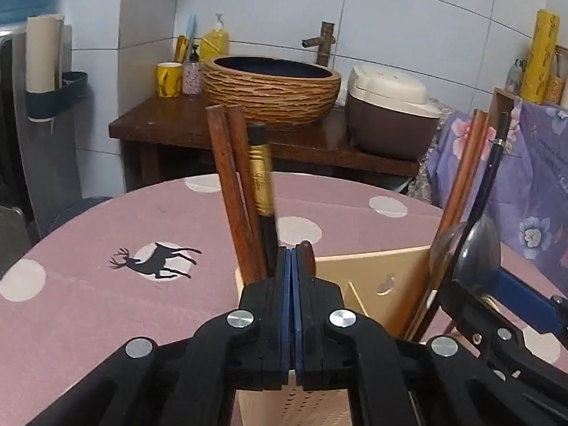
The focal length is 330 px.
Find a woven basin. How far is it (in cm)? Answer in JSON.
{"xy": [273, 90], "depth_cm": 72.4}
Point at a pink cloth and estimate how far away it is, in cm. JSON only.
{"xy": [41, 331], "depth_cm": 22.3}
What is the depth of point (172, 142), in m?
0.743
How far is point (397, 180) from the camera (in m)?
0.807
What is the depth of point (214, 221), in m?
0.445
